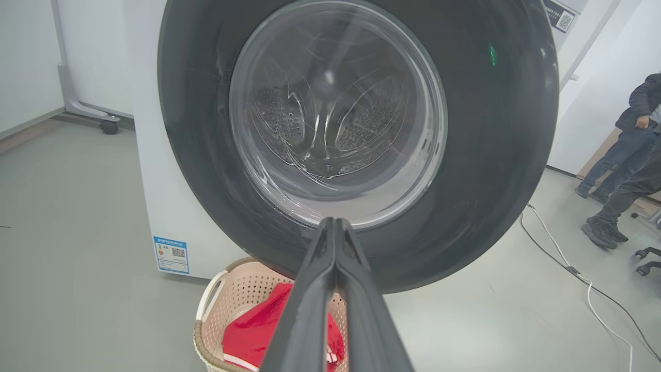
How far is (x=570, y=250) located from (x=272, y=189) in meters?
1.74

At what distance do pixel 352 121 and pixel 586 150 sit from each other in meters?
3.58

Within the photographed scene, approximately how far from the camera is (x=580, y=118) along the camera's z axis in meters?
2.49

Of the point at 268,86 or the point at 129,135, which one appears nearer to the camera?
the point at 268,86

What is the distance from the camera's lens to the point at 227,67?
0.34m

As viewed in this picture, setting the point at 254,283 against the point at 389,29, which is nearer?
the point at 389,29

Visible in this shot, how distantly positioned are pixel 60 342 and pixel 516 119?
0.71m

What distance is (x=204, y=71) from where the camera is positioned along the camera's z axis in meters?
0.34

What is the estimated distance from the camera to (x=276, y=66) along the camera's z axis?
365mm

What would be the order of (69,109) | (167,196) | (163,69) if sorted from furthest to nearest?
(69,109)
(167,196)
(163,69)

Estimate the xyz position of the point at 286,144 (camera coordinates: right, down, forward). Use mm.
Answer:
(-79, -92, 432)

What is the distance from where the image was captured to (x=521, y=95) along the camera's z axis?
0.24 metres

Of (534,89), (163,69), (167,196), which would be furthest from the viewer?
(167,196)

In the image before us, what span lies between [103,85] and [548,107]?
45.70 inches

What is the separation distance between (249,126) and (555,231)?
1.90 meters

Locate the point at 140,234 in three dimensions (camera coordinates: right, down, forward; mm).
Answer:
(-463, 89, 595)

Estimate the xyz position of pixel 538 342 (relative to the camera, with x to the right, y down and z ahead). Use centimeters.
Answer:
(65.3, 46.0, 77.0)

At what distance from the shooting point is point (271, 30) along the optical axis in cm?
32.7

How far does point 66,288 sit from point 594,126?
13.023 feet

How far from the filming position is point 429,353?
0.64 m

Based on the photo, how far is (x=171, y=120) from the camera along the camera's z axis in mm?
356

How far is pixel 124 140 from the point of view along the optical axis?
0.87m

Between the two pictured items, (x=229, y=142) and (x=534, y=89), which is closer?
(x=534, y=89)
